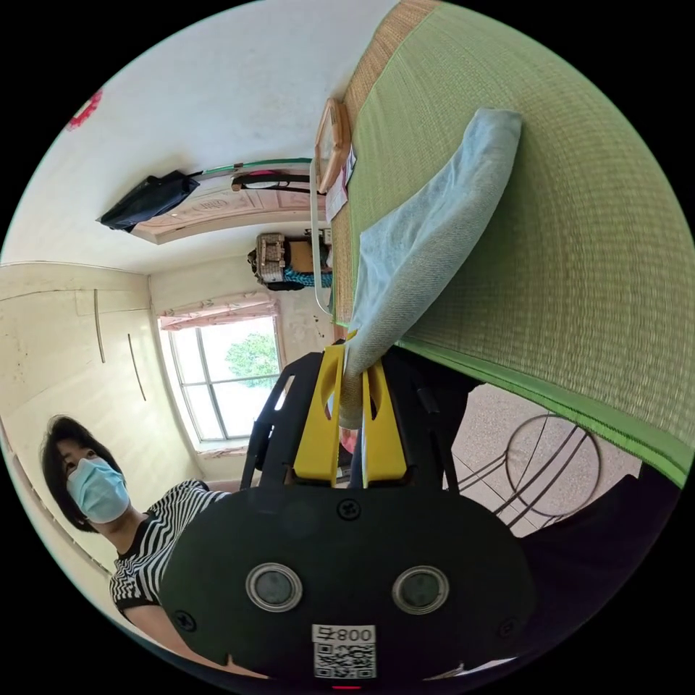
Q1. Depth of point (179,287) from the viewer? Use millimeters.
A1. 2698 millimeters or so.

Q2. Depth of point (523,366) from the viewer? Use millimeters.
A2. 183 millimeters or so.

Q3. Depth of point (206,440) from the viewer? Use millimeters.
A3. 3732 millimeters or so.

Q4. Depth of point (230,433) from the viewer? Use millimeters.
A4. 3832 millimeters or so.

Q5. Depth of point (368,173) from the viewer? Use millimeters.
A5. 505 millimeters or so.

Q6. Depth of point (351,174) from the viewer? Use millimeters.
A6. 626 millimeters or so.

